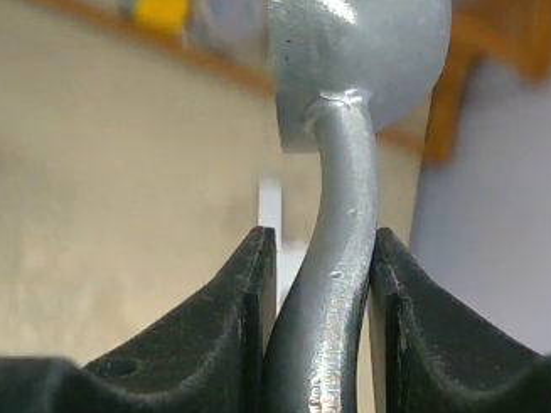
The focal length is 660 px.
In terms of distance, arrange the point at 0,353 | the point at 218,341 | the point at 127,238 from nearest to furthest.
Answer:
the point at 218,341 → the point at 0,353 → the point at 127,238

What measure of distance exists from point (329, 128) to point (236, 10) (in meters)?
0.445

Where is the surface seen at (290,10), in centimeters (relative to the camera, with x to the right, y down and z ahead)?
(0.3, -3.8, 12.8)

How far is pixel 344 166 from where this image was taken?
13.0 centimetres

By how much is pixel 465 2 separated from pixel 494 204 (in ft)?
0.754

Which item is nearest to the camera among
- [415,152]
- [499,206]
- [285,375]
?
[285,375]

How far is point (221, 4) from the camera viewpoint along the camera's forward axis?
54.9cm

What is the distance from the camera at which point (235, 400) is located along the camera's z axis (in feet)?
0.283

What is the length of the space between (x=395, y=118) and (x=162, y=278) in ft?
1.349

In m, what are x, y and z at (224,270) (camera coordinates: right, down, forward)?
(-0.008, 0.011, 0.116)

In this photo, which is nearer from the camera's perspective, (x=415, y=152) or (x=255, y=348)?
(x=255, y=348)

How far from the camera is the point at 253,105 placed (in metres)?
0.594

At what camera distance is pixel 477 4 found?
653 millimetres

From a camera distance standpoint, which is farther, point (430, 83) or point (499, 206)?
point (499, 206)

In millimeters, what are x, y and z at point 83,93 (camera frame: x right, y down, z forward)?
(-152, -90, 536)

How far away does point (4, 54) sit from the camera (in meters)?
0.518

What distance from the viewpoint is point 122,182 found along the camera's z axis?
537 millimetres

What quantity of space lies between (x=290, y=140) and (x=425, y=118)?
0.545m

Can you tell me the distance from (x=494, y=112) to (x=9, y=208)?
0.432 m

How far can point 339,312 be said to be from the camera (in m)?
0.113

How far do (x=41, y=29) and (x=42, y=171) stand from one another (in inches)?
4.54

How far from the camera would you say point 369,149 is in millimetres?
134

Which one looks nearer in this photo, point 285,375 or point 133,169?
point 285,375
